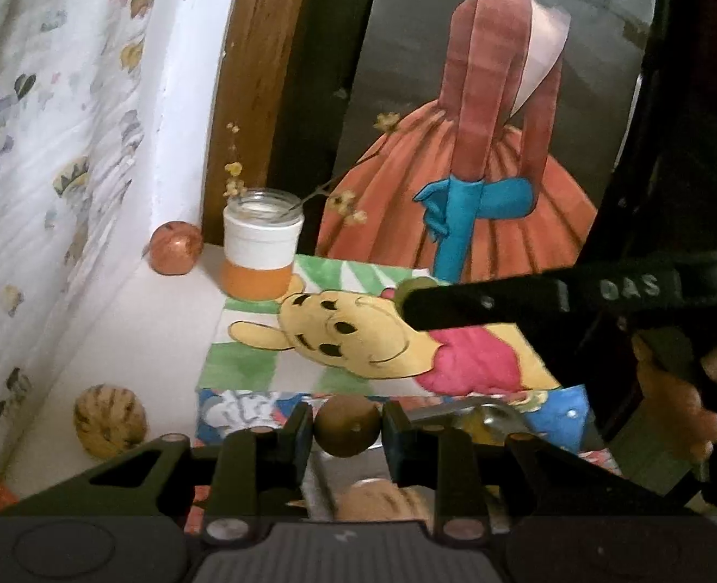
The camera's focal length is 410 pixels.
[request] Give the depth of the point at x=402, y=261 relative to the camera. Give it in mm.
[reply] The camera is separated from the point at x=402, y=261 by 809 millimeters.
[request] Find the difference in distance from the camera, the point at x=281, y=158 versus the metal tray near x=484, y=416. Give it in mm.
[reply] Relative to the camera, the point at x=281, y=158 is deeper than the metal tray near x=484, y=416 by 378 millimeters.
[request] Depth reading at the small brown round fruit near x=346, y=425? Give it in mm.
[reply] The camera's distance to the small brown round fruit near x=346, y=425 comes out to 138 millimeters.
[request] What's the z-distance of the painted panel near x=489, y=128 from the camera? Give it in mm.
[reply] Seen from the camera, the painted panel near x=489, y=128 lies at a depth of 691 millimeters.
